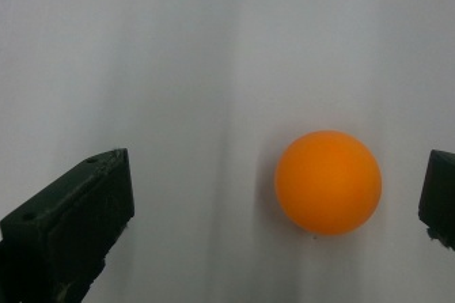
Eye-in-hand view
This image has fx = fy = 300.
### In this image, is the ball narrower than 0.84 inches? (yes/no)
no

